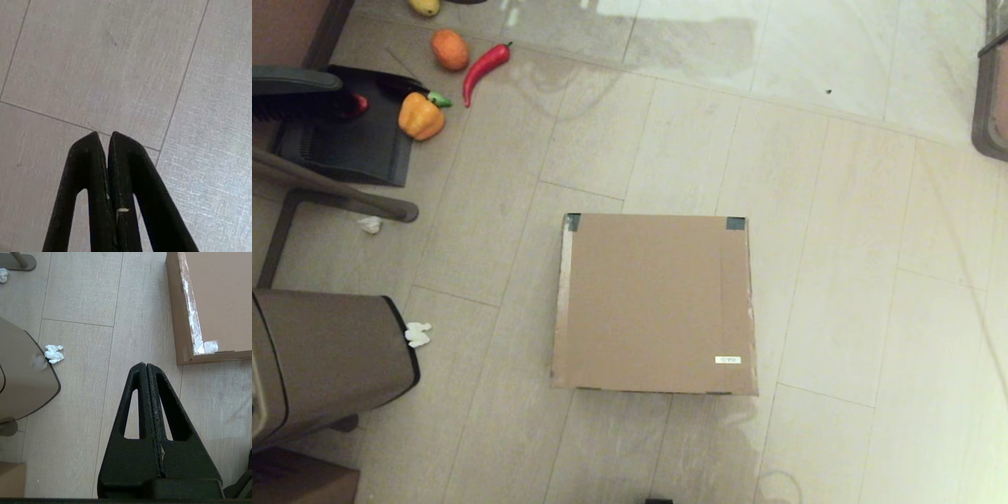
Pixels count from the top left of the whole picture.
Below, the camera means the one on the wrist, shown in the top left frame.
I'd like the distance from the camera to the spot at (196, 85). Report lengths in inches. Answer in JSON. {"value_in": 23.3}
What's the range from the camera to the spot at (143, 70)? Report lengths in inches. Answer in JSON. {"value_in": 22.9}
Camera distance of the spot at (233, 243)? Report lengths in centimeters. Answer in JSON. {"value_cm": 60.1}
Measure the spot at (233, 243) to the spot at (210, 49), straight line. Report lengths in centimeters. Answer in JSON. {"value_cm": 23.9}
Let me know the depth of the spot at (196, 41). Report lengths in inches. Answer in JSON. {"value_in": 23.1}
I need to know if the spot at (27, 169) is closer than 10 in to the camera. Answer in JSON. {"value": false}
